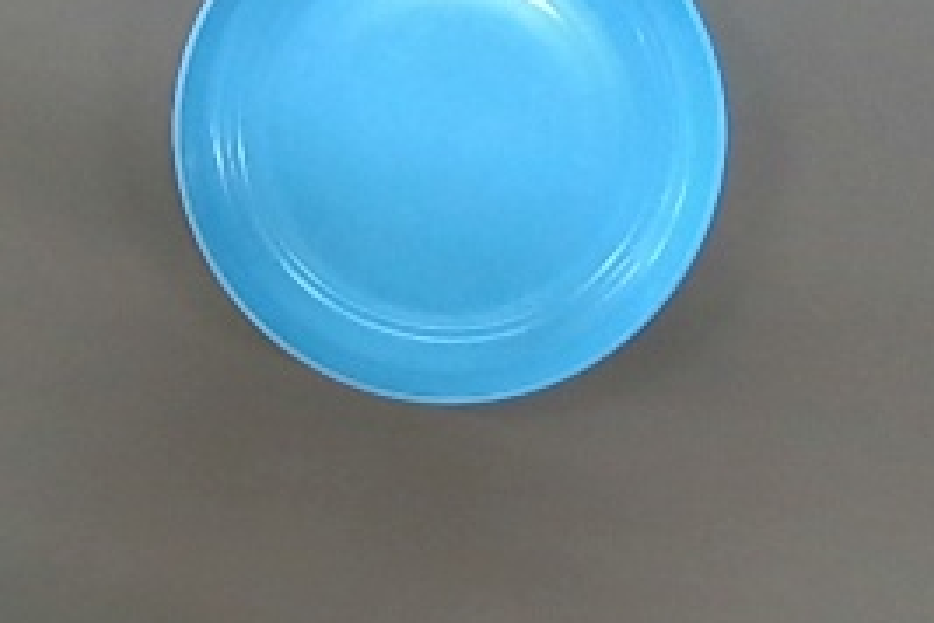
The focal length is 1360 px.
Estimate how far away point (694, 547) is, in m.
0.542
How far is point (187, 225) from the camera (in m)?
0.522
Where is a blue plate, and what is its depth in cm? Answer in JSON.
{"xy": [449, 106], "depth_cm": 49.9}
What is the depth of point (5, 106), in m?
0.515
